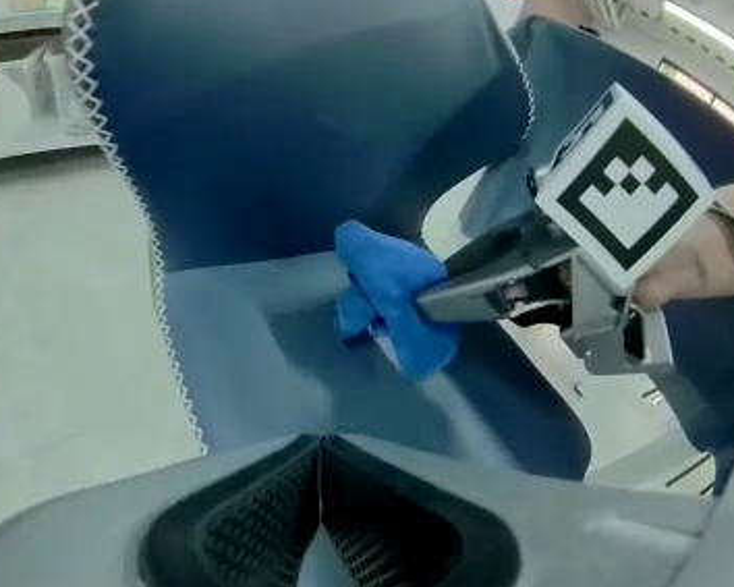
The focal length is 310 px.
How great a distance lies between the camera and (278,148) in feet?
0.746

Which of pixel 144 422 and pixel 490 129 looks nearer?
pixel 490 129

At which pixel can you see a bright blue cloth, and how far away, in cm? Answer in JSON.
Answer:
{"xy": [390, 301], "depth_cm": 24.0}

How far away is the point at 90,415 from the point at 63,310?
0.286 meters

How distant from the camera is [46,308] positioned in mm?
515

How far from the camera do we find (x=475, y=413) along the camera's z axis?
291 millimetres

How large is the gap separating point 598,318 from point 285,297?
24.4cm

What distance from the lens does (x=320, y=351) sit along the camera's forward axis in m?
0.267

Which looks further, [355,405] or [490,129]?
[490,129]

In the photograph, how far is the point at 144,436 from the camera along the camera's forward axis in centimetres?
48.2

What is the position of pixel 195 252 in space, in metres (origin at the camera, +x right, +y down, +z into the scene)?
(-0.150, -0.037, 0.249)

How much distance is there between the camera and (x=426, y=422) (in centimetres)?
26.3

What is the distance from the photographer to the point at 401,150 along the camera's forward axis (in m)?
0.312

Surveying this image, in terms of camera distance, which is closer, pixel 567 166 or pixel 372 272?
pixel 567 166

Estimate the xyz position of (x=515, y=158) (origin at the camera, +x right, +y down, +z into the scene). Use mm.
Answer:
(216, -190, 416)

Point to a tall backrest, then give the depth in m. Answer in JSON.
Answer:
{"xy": [299, 52], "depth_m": 0.186}

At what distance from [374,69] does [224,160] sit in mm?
150

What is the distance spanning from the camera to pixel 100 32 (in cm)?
8.4

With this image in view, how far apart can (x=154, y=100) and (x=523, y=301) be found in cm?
25.5
